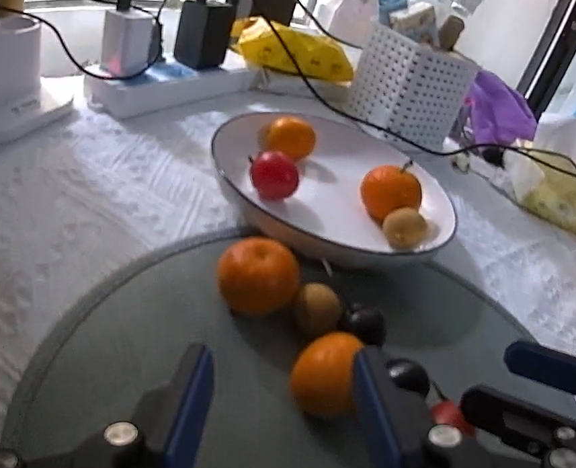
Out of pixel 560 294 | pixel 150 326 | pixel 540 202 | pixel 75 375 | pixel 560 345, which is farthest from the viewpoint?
pixel 540 202

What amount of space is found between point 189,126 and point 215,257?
157 millimetres

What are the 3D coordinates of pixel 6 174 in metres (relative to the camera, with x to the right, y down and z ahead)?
(-0.185, -0.042, 0.225)

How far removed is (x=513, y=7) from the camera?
1.466m

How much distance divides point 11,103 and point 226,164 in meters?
0.196

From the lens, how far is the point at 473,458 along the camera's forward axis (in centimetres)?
6.7

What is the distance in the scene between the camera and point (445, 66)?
1.174 ft

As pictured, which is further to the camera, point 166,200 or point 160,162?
point 160,162

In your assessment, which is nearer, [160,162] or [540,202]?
[160,162]

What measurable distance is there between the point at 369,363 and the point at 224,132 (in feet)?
0.706

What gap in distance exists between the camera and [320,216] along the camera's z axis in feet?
0.897

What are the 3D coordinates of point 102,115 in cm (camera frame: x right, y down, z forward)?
(-15.5, -10.1, 31.3)

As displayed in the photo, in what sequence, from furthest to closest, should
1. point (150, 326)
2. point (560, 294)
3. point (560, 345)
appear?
1. point (560, 294)
2. point (560, 345)
3. point (150, 326)

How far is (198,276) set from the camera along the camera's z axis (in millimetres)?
210

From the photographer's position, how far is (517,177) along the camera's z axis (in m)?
0.410

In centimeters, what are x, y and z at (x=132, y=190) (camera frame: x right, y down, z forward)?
(-10.0, -2.9, 25.1)

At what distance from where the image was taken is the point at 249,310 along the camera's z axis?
186 mm

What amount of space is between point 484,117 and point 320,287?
0.399 m

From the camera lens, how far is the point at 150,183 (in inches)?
10.32

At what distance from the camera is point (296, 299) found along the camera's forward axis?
0.639 feet

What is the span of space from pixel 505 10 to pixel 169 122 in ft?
6.164

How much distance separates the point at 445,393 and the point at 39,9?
1909 millimetres
